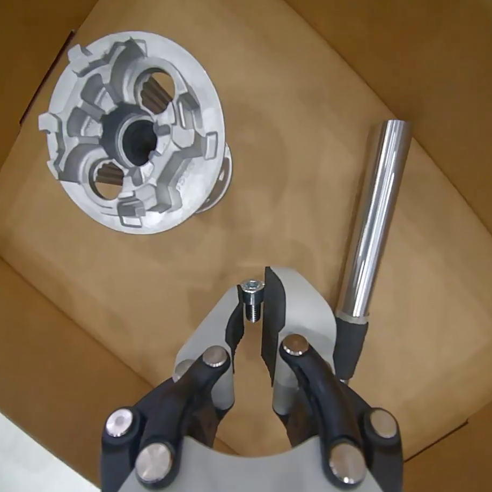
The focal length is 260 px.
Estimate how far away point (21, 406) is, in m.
0.109
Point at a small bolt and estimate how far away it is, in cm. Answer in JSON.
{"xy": [250, 295], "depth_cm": 11.4}
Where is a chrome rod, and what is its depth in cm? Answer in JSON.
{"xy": [375, 221], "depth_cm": 11.6}
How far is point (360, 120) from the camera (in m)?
0.116
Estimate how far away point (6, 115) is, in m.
0.114
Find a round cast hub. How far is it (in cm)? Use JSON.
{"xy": [134, 153], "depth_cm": 7.9}
